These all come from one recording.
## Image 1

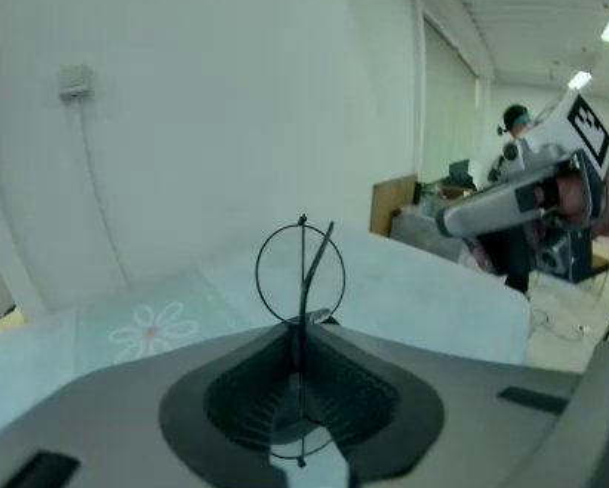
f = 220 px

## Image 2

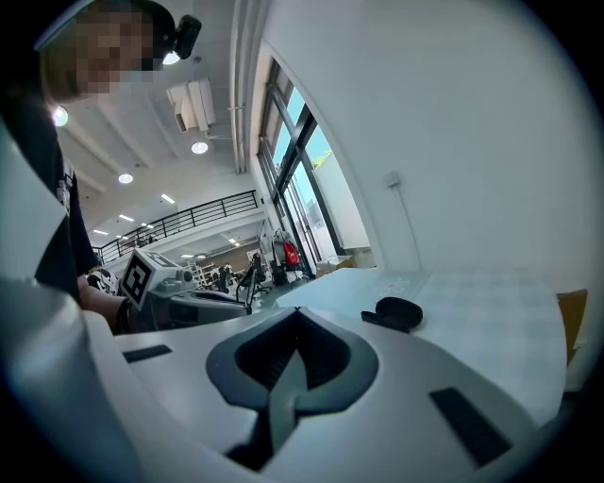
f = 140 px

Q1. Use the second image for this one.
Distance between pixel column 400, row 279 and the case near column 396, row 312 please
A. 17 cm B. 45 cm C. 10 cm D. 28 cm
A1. D.

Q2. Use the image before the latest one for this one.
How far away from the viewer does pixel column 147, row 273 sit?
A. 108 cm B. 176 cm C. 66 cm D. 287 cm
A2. C.

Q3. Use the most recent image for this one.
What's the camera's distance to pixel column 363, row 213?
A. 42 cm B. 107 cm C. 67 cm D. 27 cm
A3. B.

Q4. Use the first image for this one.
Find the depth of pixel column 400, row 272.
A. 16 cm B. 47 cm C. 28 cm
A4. B.

